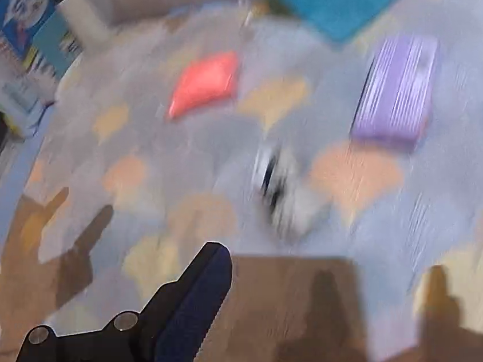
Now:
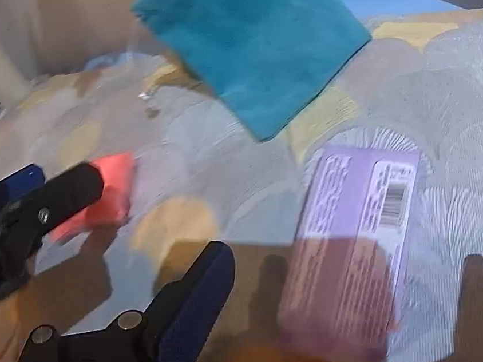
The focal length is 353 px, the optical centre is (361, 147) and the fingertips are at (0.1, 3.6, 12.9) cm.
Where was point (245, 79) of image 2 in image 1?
[324, 9]
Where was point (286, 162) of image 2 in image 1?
[355, 53]
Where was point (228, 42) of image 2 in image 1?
out of view
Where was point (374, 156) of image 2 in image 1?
[411, 41]
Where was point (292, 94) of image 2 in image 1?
[356, 17]
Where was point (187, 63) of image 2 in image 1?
out of view
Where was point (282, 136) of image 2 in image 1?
[351, 41]
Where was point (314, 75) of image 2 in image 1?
[370, 8]
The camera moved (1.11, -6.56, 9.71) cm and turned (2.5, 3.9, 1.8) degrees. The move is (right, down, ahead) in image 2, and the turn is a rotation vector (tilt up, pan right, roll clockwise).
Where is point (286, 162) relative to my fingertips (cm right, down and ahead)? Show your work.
Same point in image 1: (355, 53)
Lens distortion: small
With the camera's turn undone = (355, 53) rotated by (-2.5, -3.9, -1.8) degrees = (328, 70)
Shift in y = 70 - 162 = -92 px
Pixels from centre = 70 - 147 = -77 px
Depth = (focal length · move down - pixels from centre · move ahead) / shift = (353 · (-6.56) - (-77) · 9.71) / (-92) = (-2315.68 - (-747.67)) / (-92) = -1568.01 / (-92) = 17.0 cm
Right of the camera = (x - centre x) · depth / focal length = (286 - 361) · 17.0 / 353 = -3.6 cm
Down from the camera = (y - centre y) · depth / focal length = (162 - 147) · 17.0 / 353 = 0.7 cm
Offset = (right, down, depth) - fingertips = (-3.6, 0.7, 17.0) - (0.1, 3.6, 12.9) = (-3.7, -2.9, 4.1) cm
Would closing now pinch that exact spot? no
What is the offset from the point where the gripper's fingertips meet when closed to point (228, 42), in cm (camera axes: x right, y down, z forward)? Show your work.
Same point in image 1: out of view, so can't triangulate
Estimated depth ≈ 18.3 cm
Right of the camera ≈ -7.6 cm
Down from the camera ≈ -6.0 cm
Offset = (right, down, depth) - fingertips = (-7.6, -6.0, 18.3) - (0.1, 3.6, 12.9) = (-7.7, -9.6, 5.4) cm
Would closing now pinch that exact spot? no
